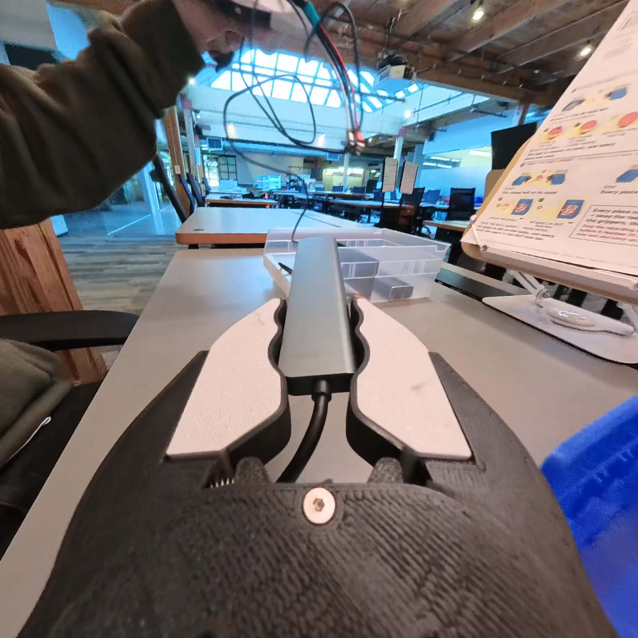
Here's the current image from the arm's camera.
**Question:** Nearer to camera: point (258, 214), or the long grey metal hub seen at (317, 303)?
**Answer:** long grey metal hub seen at (317, 303)

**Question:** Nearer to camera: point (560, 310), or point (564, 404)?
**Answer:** point (564, 404)

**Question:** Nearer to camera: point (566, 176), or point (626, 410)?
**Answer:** point (626, 410)

